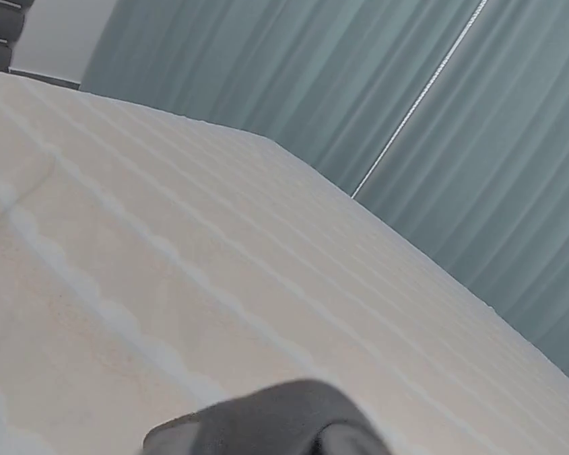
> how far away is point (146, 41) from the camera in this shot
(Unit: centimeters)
Point (146, 41) sits about 164.5 centimeters away.
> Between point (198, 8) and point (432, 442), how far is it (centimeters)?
Somewhere around 187.2 centimeters.
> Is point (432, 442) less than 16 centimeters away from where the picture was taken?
nope
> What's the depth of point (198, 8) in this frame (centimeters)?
It's roughly 153.0 centimeters from the lens.
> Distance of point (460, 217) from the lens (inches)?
Close to 50.3 inches.
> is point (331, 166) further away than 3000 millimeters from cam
nope
